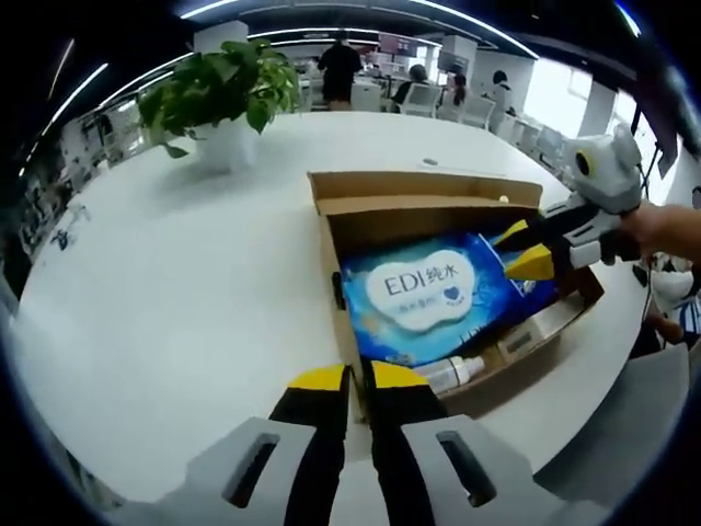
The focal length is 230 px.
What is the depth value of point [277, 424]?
Approx. 5.3 centimetres
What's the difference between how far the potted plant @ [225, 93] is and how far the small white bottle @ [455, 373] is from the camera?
Approx. 11.3 centimetres
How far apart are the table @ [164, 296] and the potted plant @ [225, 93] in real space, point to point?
Approx. 34.4 centimetres
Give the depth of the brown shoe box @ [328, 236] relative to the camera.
Approx. 17.4 centimetres
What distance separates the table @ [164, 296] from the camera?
Approx. 21.5 centimetres
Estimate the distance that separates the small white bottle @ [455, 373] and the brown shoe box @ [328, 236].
Approx. 15.0 centimetres
